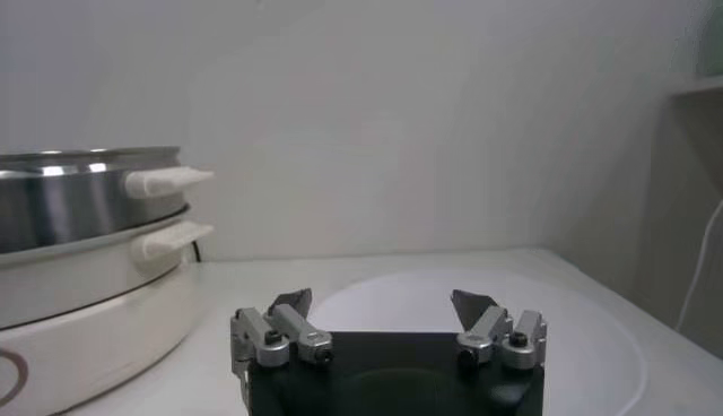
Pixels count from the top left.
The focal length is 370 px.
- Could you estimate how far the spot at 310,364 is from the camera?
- 5.6 in
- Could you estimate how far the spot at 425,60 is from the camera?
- 25.0 in
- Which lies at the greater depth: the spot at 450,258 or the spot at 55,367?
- The spot at 450,258
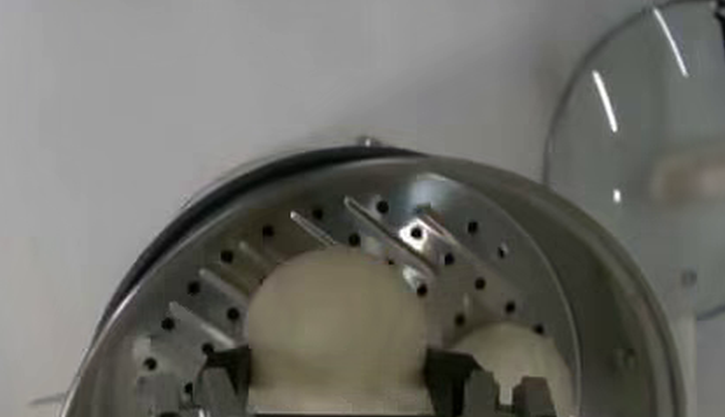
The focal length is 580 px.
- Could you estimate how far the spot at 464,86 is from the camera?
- 18.7 in
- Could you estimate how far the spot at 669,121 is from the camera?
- 20.7 in
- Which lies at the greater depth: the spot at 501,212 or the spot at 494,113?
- The spot at 494,113
